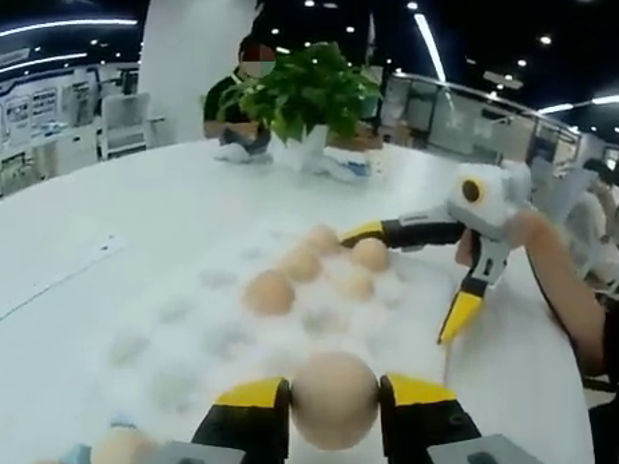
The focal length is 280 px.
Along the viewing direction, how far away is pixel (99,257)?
30.3 cm

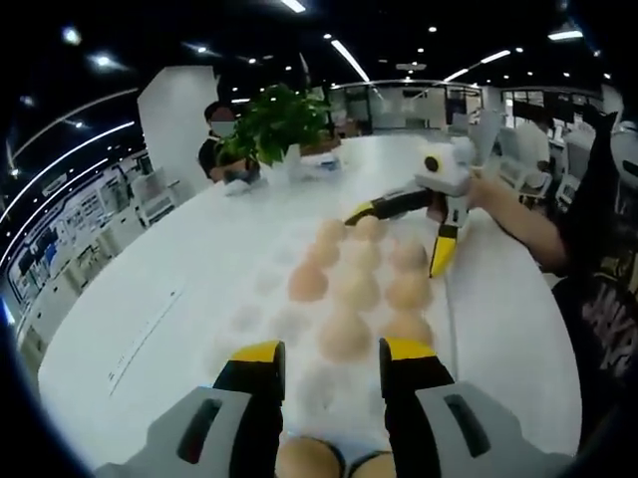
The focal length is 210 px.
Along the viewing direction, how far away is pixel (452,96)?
402.5 cm

